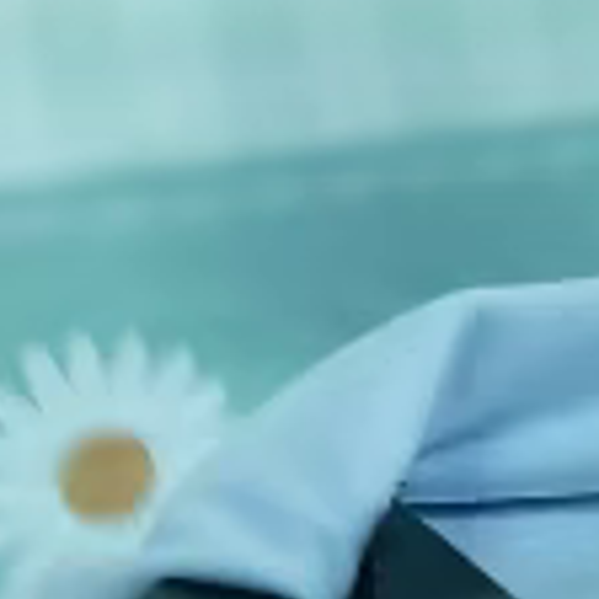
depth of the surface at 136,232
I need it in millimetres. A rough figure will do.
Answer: 524 millimeters
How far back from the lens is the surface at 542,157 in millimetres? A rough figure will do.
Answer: 574 millimeters
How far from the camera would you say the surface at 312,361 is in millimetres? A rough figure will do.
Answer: 532 millimeters
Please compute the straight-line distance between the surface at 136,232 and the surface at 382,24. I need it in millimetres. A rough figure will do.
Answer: 144 millimeters
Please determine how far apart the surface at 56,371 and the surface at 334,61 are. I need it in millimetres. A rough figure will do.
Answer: 178 millimeters
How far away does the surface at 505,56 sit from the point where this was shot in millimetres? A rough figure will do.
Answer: 576 millimeters
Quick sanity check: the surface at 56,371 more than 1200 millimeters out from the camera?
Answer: No
